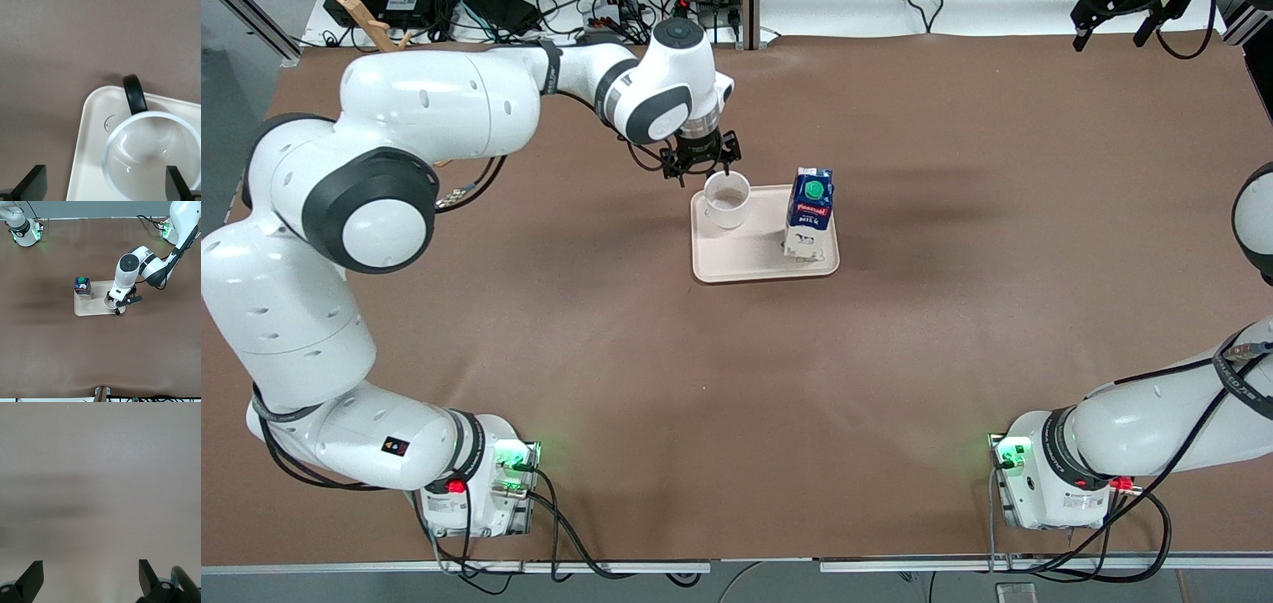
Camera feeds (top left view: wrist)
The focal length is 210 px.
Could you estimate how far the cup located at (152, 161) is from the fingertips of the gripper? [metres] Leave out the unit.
0.128
